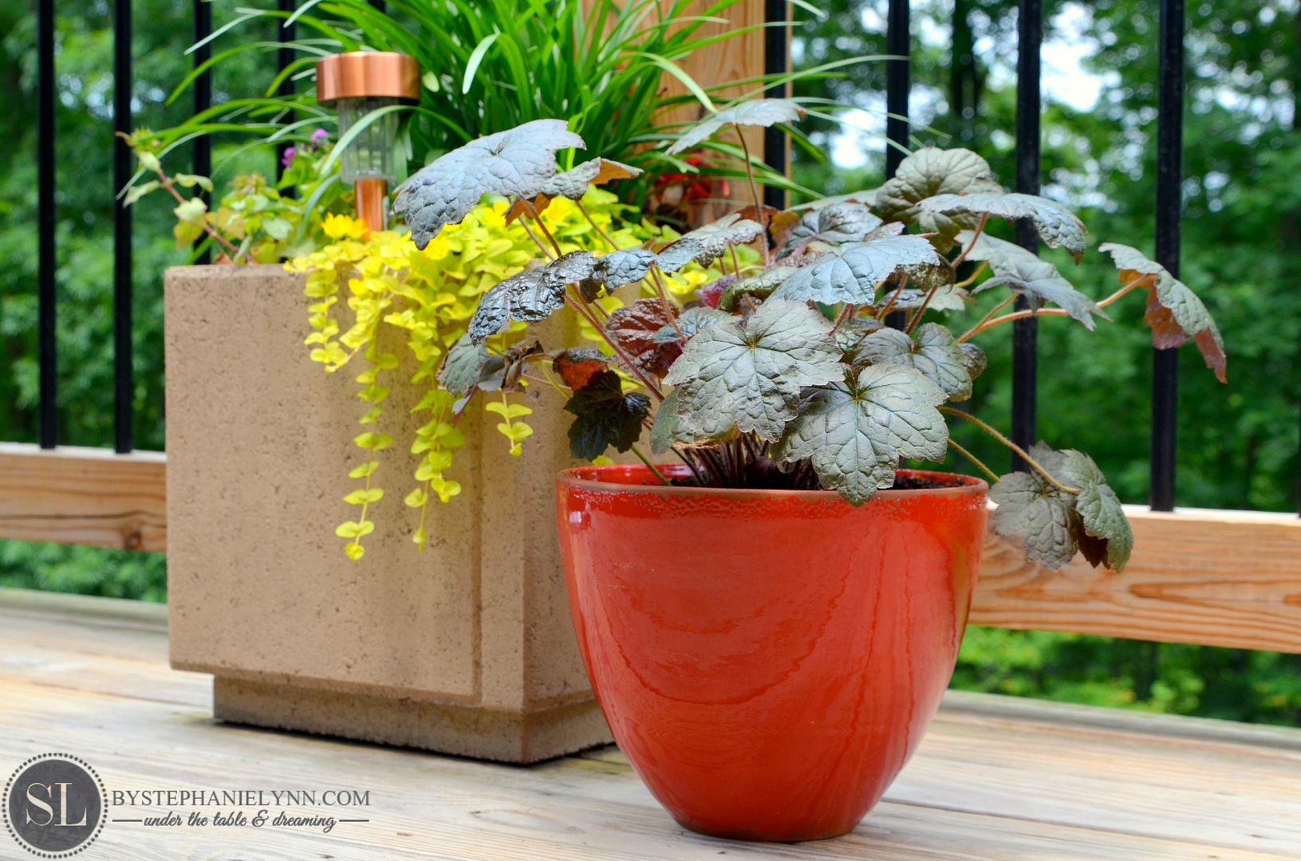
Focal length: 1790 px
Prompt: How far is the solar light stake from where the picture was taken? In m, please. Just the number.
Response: 1.36

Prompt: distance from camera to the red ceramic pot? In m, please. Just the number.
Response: 1.06

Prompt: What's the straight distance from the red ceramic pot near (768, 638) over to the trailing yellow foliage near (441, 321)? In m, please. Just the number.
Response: 0.35

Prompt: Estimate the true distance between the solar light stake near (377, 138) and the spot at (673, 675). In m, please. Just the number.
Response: 0.51

